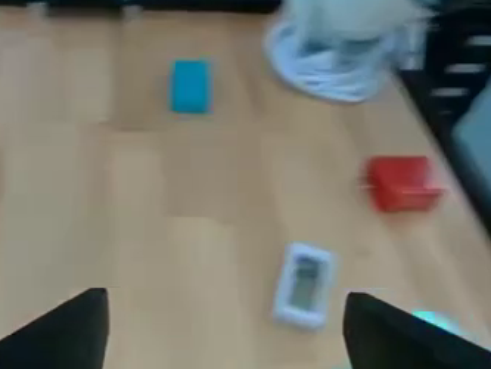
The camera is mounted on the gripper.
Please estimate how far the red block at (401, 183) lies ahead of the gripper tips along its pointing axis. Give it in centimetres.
About 30.6 cm, forward only.

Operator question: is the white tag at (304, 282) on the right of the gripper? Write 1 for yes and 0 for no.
1

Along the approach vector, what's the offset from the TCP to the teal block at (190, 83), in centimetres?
Around 39.8 cm forward.

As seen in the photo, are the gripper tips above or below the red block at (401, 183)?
In the photo, the gripper tips are below the red block at (401, 183).

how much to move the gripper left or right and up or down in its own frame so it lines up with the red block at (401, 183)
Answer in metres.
Go 0.182 m right and 0.050 m down.

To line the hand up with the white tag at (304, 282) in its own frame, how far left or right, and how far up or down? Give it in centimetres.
Shift 8.3 cm right and 10.7 cm down.

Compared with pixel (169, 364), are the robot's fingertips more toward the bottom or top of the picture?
The robot's fingertips are nearer the top of the picture than pixel (169, 364).

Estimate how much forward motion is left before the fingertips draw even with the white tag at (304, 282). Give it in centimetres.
23.0 cm ahead.

